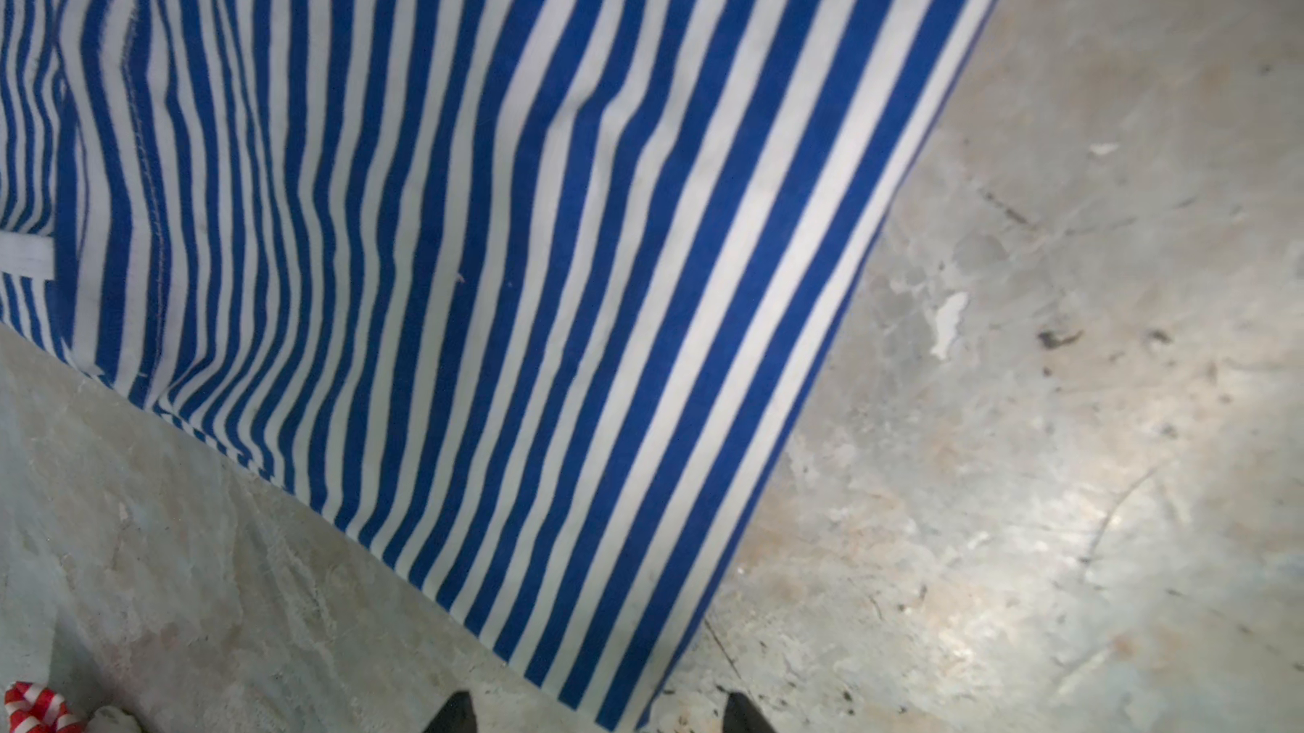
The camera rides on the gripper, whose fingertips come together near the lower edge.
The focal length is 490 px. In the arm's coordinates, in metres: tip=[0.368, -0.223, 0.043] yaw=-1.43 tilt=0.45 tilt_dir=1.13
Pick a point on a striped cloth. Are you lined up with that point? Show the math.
Striped cloth: pixel (460, 243)
Going straight down, the gripper lands at: (650, 604)
Error right in the image ≈ -0.047 m
Error up in the image ≈ 0.086 m
Image right, in the arm's axes = (cos(yaw), sin(yaw)) = (cos(-1.43), sin(-1.43)) = (0.140, -0.990)
Image up, in the arm's axes = (-sin(yaw), cos(yaw)) = (0.990, 0.140)
Move = error right * image right + error up * image up = -0.047 * (0.140, -0.990) + 0.086 * (0.990, 0.140) = (0.079, 0.059) m
New position = tip + move = (0.368, -0.223) + (0.079, 0.059) = (0.447, -0.164) m
Distance to move = sqrt(0.079^2 + 0.059^2) = 0.099 m
Lined up (within 0.02 m)? 0.099 >= 0.02, so no
